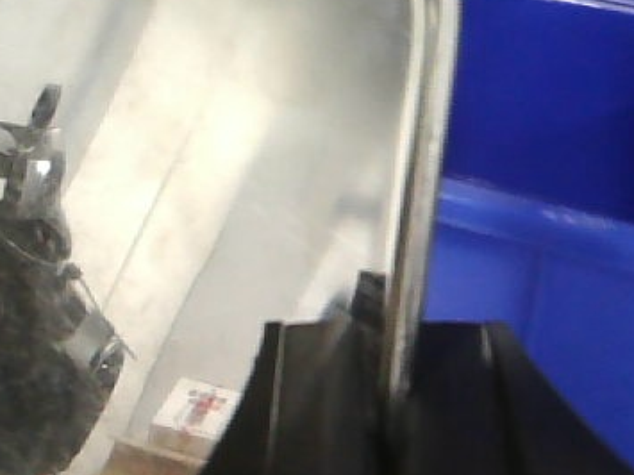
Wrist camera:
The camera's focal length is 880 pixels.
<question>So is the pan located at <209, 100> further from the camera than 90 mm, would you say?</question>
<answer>yep</answer>
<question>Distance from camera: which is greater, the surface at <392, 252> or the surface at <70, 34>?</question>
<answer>surface at <70, 34></answer>
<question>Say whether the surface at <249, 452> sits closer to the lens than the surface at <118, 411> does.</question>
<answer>yep</answer>
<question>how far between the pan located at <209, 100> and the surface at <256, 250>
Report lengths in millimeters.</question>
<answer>30</answer>
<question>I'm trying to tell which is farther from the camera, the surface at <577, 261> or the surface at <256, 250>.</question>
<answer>surface at <577, 261></answer>
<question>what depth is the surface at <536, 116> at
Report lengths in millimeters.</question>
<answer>722</answer>
